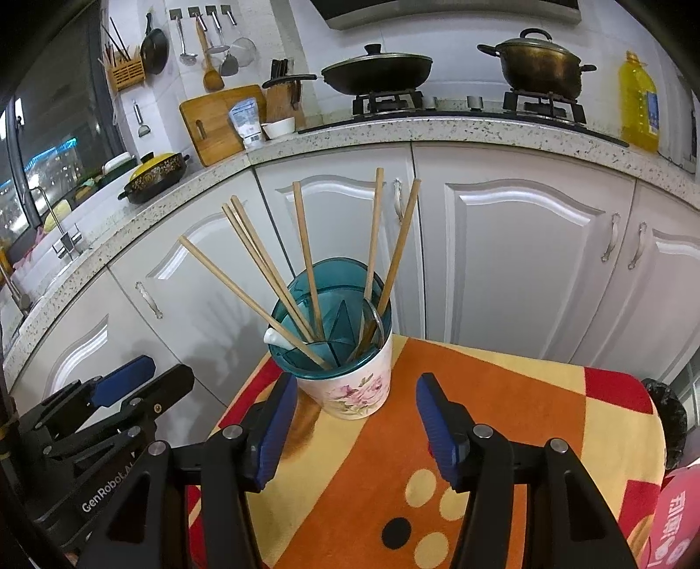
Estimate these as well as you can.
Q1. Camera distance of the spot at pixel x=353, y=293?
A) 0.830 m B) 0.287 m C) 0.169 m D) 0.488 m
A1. B

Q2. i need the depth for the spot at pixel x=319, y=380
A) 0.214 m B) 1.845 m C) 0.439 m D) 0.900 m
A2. A

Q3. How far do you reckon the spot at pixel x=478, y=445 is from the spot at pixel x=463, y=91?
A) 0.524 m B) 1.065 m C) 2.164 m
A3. B

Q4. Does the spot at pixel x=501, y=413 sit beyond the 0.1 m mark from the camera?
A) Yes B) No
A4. A

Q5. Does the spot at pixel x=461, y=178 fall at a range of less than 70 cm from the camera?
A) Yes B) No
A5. A

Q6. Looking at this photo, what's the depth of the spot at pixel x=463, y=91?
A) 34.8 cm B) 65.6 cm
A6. B

